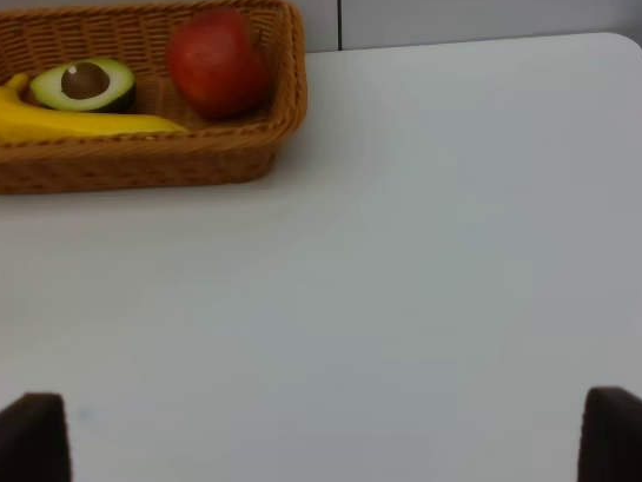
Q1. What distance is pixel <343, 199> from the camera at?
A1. 529mm, roughly.

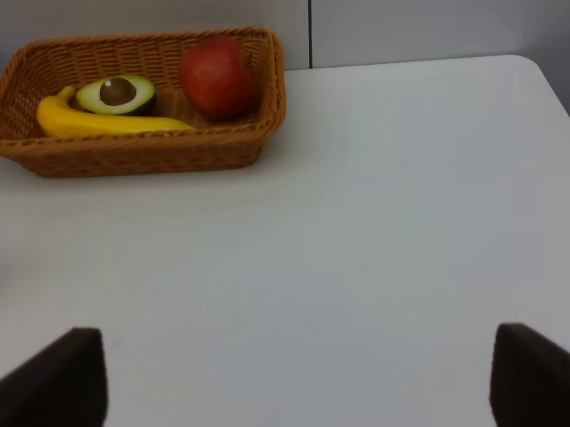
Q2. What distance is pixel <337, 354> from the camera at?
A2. 398mm, roughly.

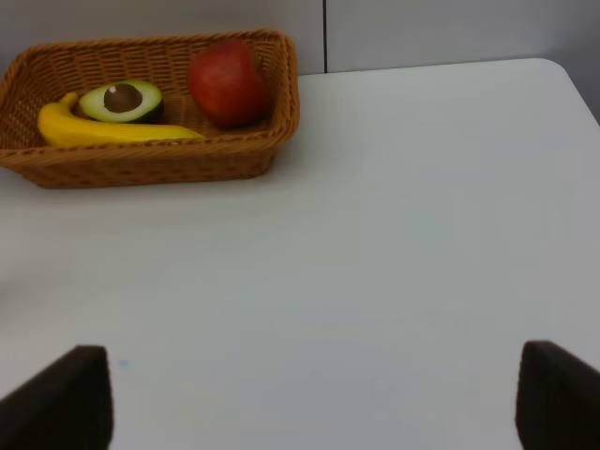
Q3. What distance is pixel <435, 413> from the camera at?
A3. 386mm, roughly.

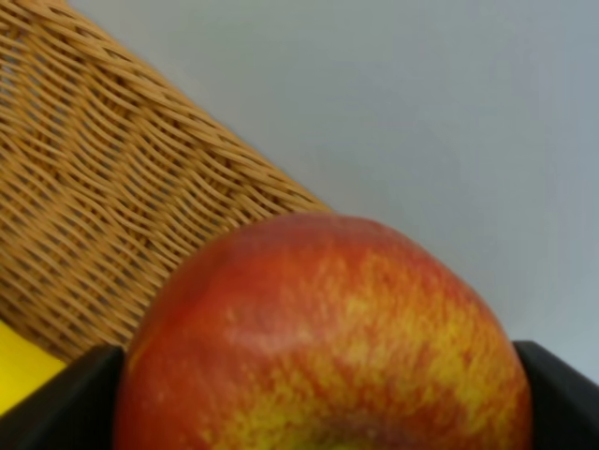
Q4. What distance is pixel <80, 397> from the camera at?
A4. 94mm, roughly.

